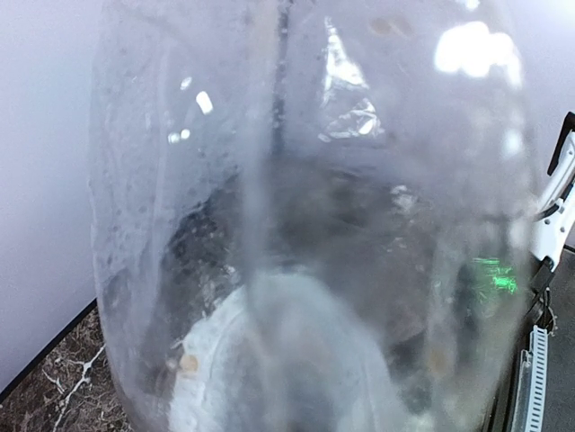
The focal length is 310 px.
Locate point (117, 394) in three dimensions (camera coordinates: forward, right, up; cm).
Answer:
(38.9, -26.0, -28.3)

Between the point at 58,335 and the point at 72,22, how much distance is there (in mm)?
551

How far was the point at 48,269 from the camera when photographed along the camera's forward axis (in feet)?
1.403

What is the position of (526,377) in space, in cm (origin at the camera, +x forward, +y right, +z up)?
(37.8, 44.3, -28.9)

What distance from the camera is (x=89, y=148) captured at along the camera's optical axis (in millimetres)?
439

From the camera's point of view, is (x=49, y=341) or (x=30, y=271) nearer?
(x=30, y=271)

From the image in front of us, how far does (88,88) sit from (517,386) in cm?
87.9

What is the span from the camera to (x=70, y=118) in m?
0.389

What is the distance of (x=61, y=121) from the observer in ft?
1.238

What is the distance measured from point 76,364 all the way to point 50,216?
0.258 m

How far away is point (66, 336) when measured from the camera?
0.453 m

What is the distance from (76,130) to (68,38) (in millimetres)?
150

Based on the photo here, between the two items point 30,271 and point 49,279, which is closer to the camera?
point 30,271

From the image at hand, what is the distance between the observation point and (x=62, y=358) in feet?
1.369

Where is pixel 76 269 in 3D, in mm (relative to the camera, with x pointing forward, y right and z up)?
(485, -380, -98)

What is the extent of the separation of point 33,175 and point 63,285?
21.4 cm

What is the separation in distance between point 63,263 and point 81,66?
33.6cm

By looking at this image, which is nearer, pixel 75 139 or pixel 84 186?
pixel 75 139

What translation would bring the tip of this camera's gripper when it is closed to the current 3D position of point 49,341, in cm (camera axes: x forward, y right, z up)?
(35.8, -45.1, -18.9)

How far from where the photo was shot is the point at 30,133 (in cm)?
33.8

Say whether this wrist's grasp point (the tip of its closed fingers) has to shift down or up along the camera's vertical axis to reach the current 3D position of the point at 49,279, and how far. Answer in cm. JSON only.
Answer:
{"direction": "down", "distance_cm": 5.6}

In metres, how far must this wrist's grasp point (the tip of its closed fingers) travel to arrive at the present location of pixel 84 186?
0.509

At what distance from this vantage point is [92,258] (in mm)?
511

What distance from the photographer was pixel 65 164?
1.342 feet
